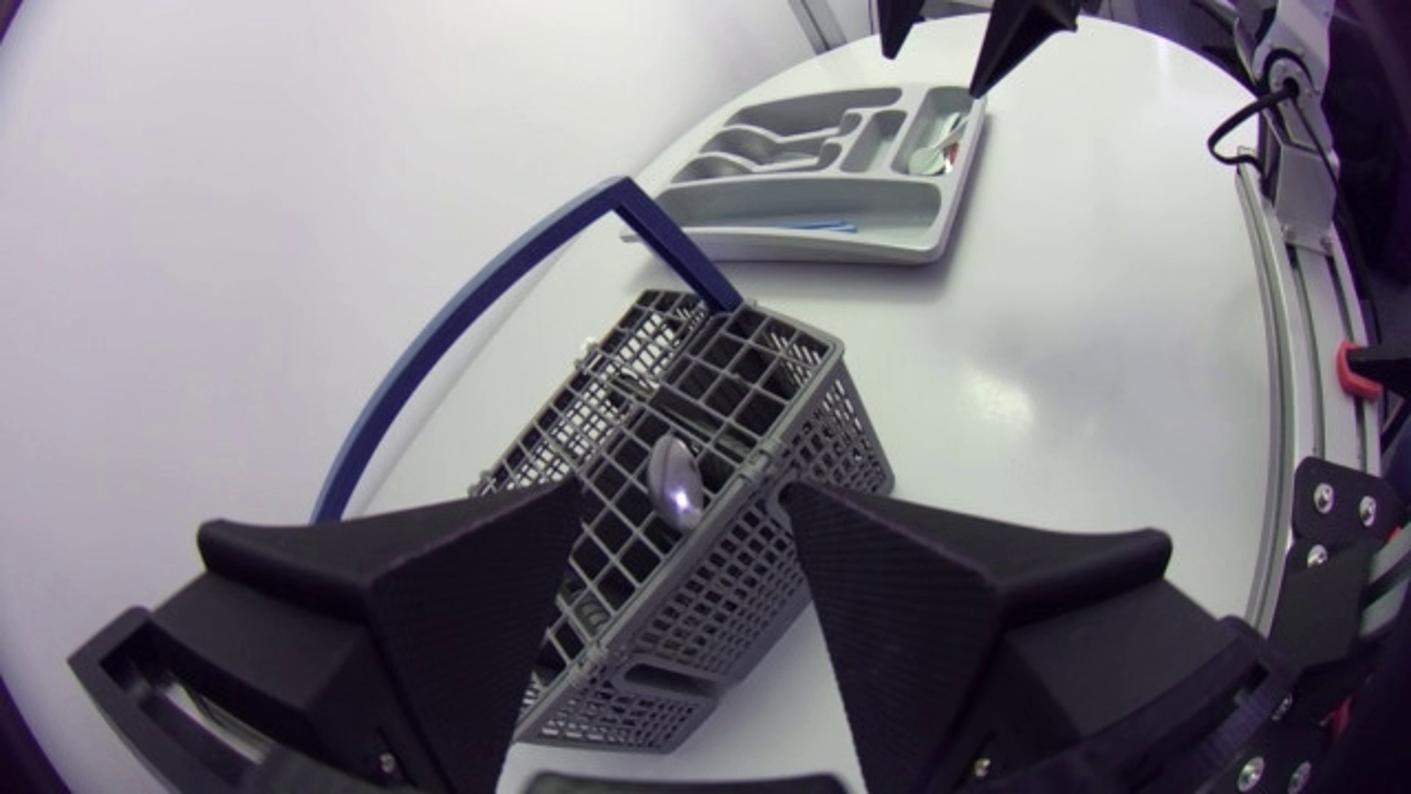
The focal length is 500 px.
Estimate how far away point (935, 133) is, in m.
0.44
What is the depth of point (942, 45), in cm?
59.3
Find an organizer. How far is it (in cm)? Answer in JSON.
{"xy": [796, 190], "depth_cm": 45.4}
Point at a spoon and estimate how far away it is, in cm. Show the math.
Position in the image: (673, 475)
Endpoints: (665, 436), (684, 531)
Size in pixels = sqrt((684 - 665)^2 + (531 - 436)^2) = 97 px
Real size ≈ 3.4 cm
Distance = focal length * real size / size in pixels = 500 * 3.4 / 97 = 17.5 cm
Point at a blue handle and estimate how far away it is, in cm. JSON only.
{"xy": [620, 197], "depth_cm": 19.5}
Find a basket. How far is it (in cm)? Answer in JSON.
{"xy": [677, 603], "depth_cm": 18.3}
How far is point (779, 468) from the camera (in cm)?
18.9
